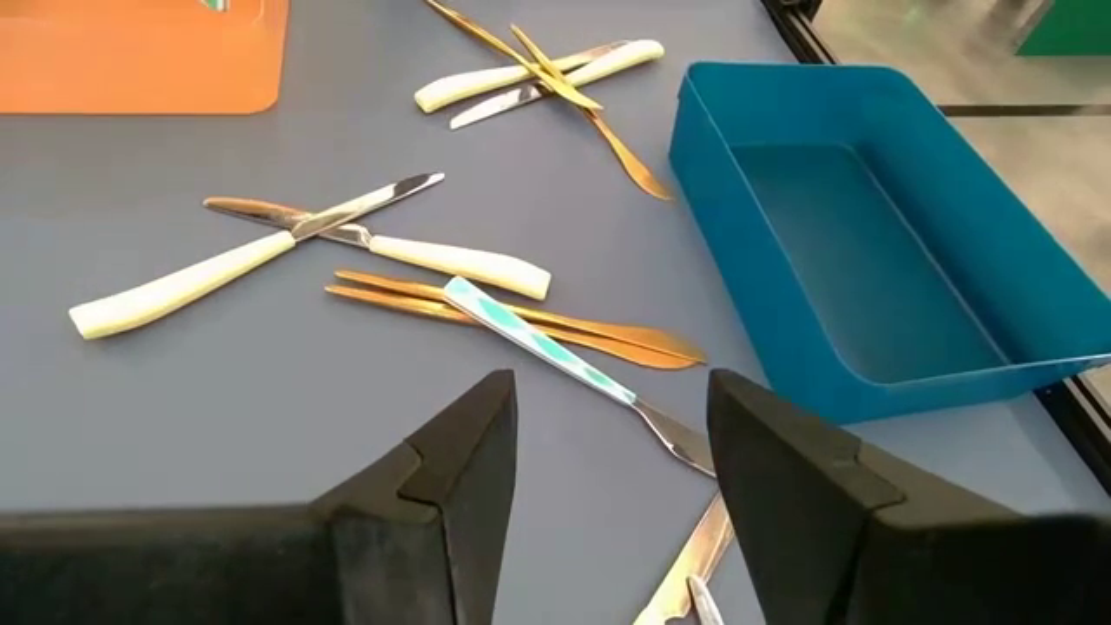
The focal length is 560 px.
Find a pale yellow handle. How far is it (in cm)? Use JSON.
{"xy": [499, 269], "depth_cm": 32.7}
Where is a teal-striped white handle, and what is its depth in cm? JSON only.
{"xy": [464, 294], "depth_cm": 30.7}
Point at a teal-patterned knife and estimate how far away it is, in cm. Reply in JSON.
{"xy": [688, 445], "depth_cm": 29.2}
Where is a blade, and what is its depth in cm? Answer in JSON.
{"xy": [712, 537], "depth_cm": 26.7}
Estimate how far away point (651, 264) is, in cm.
36.2
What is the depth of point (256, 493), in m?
0.250
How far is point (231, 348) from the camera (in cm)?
28.8
